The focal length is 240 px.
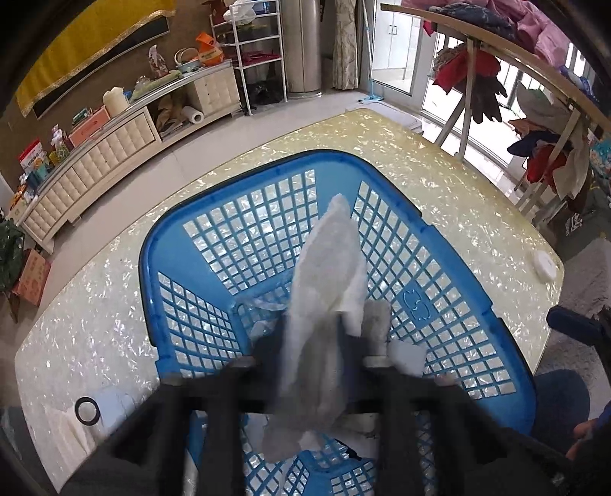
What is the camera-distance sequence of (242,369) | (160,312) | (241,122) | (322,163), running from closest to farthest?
1. (242,369)
2. (160,312)
3. (322,163)
4. (241,122)

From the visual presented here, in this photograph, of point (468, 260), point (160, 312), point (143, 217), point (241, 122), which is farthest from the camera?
point (241, 122)

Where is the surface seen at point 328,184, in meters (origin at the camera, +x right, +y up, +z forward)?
(0.015, 0.055, 0.177)

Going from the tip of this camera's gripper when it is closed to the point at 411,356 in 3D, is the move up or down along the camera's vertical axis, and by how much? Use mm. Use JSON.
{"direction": "down", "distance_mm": 39}

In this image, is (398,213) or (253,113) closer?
(398,213)

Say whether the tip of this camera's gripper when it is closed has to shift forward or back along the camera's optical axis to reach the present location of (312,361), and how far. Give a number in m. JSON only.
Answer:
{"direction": "back", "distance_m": 0.026}

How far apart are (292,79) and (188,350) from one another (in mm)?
1760

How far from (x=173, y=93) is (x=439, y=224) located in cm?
168.2

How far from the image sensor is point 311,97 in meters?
1.414

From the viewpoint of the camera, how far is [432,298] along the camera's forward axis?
13.8 cm

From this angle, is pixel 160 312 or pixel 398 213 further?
pixel 398 213

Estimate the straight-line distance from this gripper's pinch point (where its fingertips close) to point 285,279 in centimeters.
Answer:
11.7

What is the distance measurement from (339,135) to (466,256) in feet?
0.992

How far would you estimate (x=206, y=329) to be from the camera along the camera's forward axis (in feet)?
0.524

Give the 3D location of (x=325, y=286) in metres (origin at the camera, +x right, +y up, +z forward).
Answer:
(0.009, -0.017, 0.122)

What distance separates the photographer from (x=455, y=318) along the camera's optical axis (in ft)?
0.402

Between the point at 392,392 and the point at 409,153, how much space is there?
1.352 ft

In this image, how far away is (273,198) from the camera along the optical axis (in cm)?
16.9

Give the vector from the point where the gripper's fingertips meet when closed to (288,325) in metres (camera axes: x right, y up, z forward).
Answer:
(-0.009, 0.003, -0.027)

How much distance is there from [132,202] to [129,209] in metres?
0.052

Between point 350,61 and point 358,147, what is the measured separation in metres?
1.531

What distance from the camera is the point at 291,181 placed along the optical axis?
16.4 cm

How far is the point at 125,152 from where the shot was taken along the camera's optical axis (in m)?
0.935

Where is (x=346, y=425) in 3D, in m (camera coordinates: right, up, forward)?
(0.021, -0.094, 0.102)

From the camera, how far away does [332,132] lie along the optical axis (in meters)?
0.397

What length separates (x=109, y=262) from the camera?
27.3cm

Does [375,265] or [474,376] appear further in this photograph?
[375,265]
